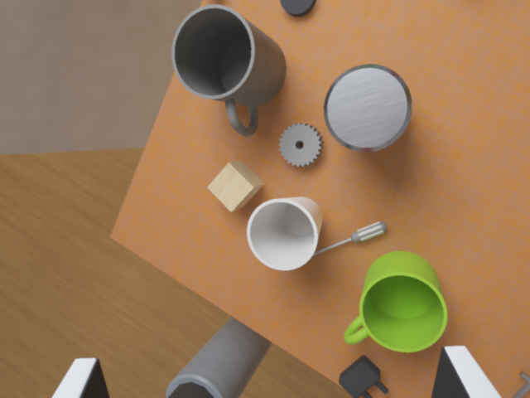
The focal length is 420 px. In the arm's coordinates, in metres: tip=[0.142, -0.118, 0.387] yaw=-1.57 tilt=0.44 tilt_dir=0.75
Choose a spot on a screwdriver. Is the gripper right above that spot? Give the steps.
Screwdriver: pixel (360, 235)
Where the gripper would land: (364, 201)
Error right in the picture ≈ -0.003 m
Error up in the picture ≈ -0.035 m
Picture right, in the arm's axes = (cos(yaw), sin(yaw)) = (cos(-1.57), sin(-1.57)) = (0.001, -1.000)
Picture up, in the arm's axes = (-sin(yaw), cos(yaw)) = (1.000, 0.001)
Move = error right * picture right + error up * picture up = -0.003 * (0.001, -1.000) + (-0.035) * (1.000, 0.001) = (-0.035, 0.003) m
Goal = tip + move = (0.142, -0.118) + (-0.035, 0.003) = (0.107, -0.115) m
Distance to move = sqrt((-0.035)^2 + 0.003^2) = 0.035 m
Lined up (within 0.02 m)? 0.035 >= 0.02, so no
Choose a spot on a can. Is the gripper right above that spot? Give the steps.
Can: pixel (368, 108)
Where the gripper would land: (364, 201)
Error right in the picture ≈ 0.012 m
Error up in the picture ≈ 0.097 m
Picture right, in the arm's axes = (cos(yaw), sin(yaw)) = (cos(-1.57), sin(-1.57)) = (0.001, -1.000)
Picture up, in the arm's axes = (-sin(yaw), cos(yaw)) = (1.000, 0.001)
Move = error right * picture right + error up * picture up = 0.012 * (0.001, -1.000) + 0.097 * (1.000, 0.001) = (0.097, -0.012) m
Goal = tip + move = (0.142, -0.118) + (0.097, -0.012) = (0.239, -0.130) m
Distance to move = sqrt(0.097^2 + (-0.012)^2) = 0.098 m
Lined up (within 0.02 m)? 0.098 >= 0.02, so no
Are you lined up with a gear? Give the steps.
Gear: pixel (293, 146)
Where the gripper would land: (364, 201)
Error right in the picture ≈ -0.076 m
Error up in the picture ≈ 0.065 m
Picture right, in the arm's axes = (cos(yaw), sin(yaw)) = (cos(-1.57), sin(-1.57)) = (0.001, -1.000)
Picture up, in the arm's axes = (-sin(yaw), cos(yaw)) = (1.000, 0.001)
Move = error right * picture right + error up * picture up = -0.076 * (0.001, -1.000) + 0.065 * (1.000, 0.001) = (0.065, 0.076) m
Goal = tip + move = (0.142, -0.118) + (0.065, 0.076) = (0.207, -0.042) m
Distance to move = sqrt(0.065^2 + 0.076^2) = 0.100 m
Lined up (within 0.02 m)? 0.100 >= 0.02, so no
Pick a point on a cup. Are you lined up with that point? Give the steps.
Cup: pixel (285, 232)
Where the gripper would land: (364, 201)
Error right in the picture ≈ -0.090 m
Error up in the picture ≈ -0.036 m
Picture right, in the arm's axes = (cos(yaw), sin(yaw)) = (cos(-1.57), sin(-1.57)) = (0.001, -1.000)
Picture up, in the arm's axes = (-sin(yaw), cos(yaw)) = (1.000, 0.001)
Move = error right * picture right + error up * picture up = -0.090 * (0.001, -1.000) + (-0.036) * (1.000, 0.001) = (-0.036, 0.090) m
Goal = tip + move = (0.142, -0.118) + (-0.036, 0.090) = (0.106, -0.028) m
Distance to move = sqrt((-0.036)^2 + 0.090^2) = 0.097 m
Lined up (within 0.02 m)? 0.097 >= 0.02, so no
